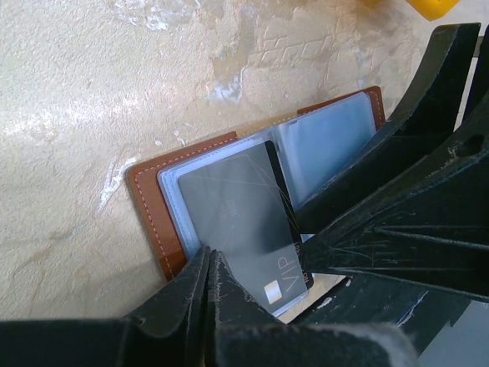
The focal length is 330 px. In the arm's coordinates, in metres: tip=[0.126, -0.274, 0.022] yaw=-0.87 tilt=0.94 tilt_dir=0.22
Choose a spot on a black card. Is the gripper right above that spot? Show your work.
Black card: pixel (239, 209)
Spot straight below the gripper: (198, 253)
Error right in the picture ≈ 0.018 m
Error up in the picture ≈ 0.021 m
Picture right, in the arm's axes = (cos(yaw), sin(yaw)) = (cos(-0.87), sin(-0.87)) = (0.645, -0.764)
Picture up, in the arm's axes = (-sin(yaw), cos(yaw)) = (0.764, 0.645)
Move = error right × picture right + error up × picture up = 0.018 × (0.645, -0.764) + 0.021 × (0.764, 0.645) = (0.028, 0.000) m
Target = tip + move = (0.126, -0.274) + (0.028, 0.000) = (0.154, -0.274) m
Length of the move = √(0.028² + 0.000²) = 0.028 m
Lined up (within 0.02 m)? 0.028 ≥ 0.02, so no
